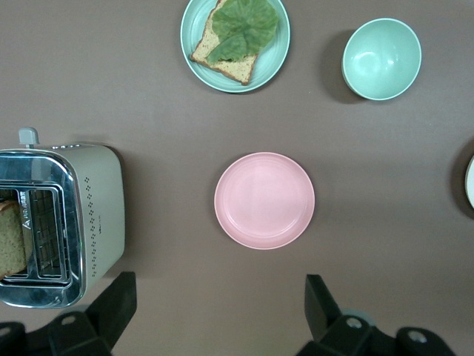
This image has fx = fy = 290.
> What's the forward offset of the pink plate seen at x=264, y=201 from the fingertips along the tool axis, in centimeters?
42.8
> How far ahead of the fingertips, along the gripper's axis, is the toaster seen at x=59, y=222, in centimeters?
26.0
